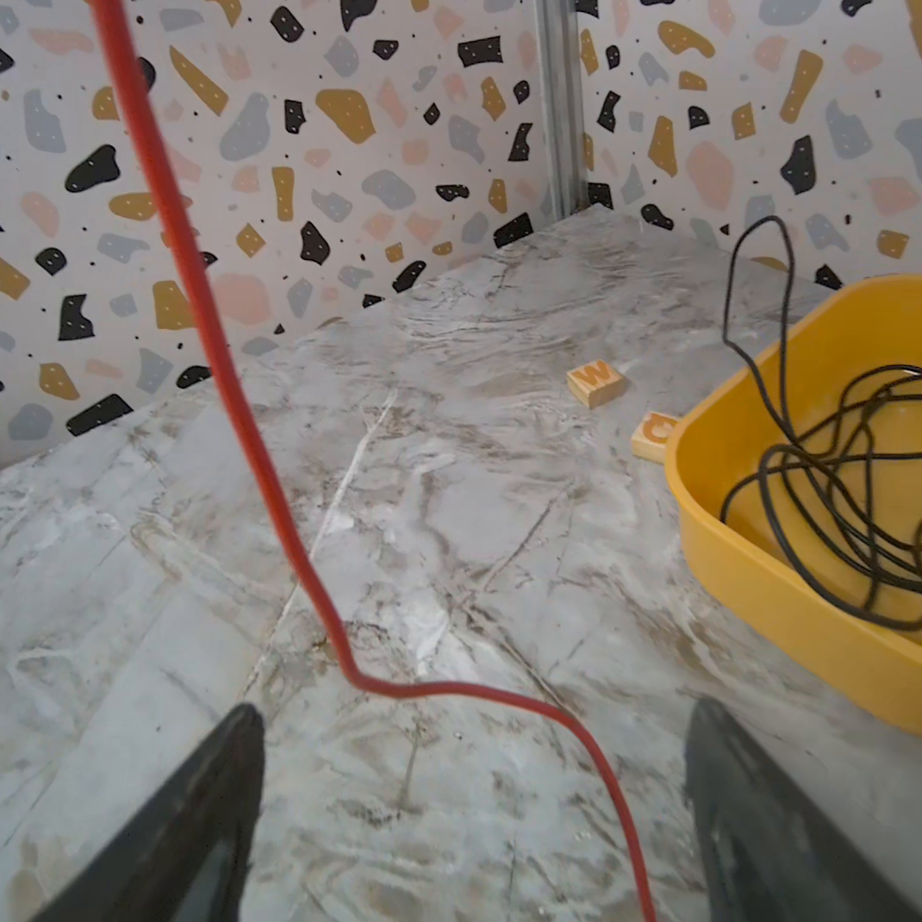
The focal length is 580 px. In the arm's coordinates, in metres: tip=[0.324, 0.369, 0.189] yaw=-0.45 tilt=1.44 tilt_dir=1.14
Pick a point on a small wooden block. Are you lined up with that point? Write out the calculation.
Small wooden block: at (597, 381)
Where the gripper would land if it went straight down: below the image
Offset right in the image ≈ 0.071 m
Offset up in the image ≈ 0.301 m
Image right, in the arm's axes = (cos(yaw), sin(yaw)) = (cos(-0.45), sin(-0.45)) = (0.900, -0.435)
Image up, in the arm's axes = (-sin(yaw), cos(yaw)) = (0.435, 0.900)
Move = offset right × image right + offset up × image up = 0.071 × (0.900, -0.435) + 0.301 × (0.435, 0.900) = (0.195, 0.240) m
Goal = tip + move = (0.324, 0.369) + (0.195, 0.240) = (0.519, 0.609) m
Length of the move = √(0.195² + 0.240²) = 0.309 m
Lined up (within 0.02 m)? 0.309 ≥ 0.02, so no
